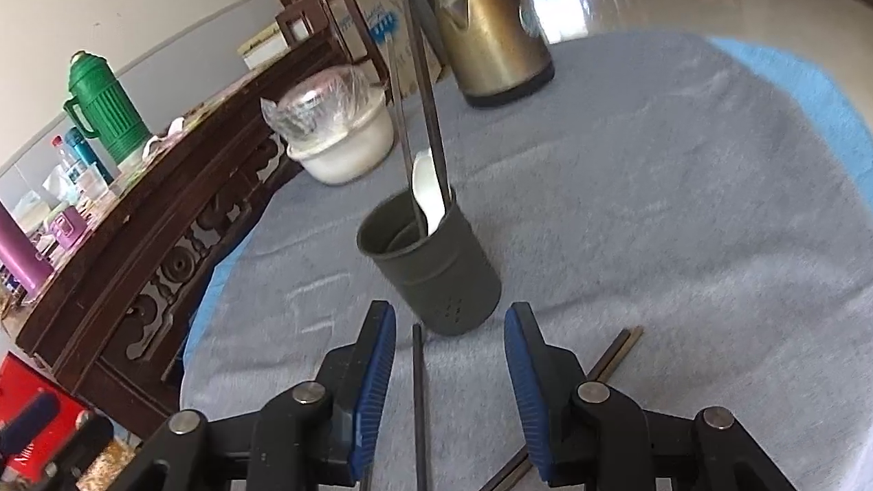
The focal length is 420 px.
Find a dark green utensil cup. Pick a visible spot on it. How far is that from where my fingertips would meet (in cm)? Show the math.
Where the fingertips would meet: at (448, 318), depth ~ 12.9 cm
Dark green utensil cup: at (436, 263), depth ~ 28.7 cm
Ahead = object depth - fingertip depth = 28.7 - 12.9 = 15.8 cm
Right of the fingertips ~ -0.7 cm
Down from the fingertips ~ 0.6 cm
Total distance = sqrt(ahead**2 + right**2 + down**2) = sqrt(15.8**2 + (-0.7)**2 + 0.6**2) = 15.8 cm
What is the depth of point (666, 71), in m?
0.498
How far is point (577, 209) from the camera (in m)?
0.381
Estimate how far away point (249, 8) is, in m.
2.099
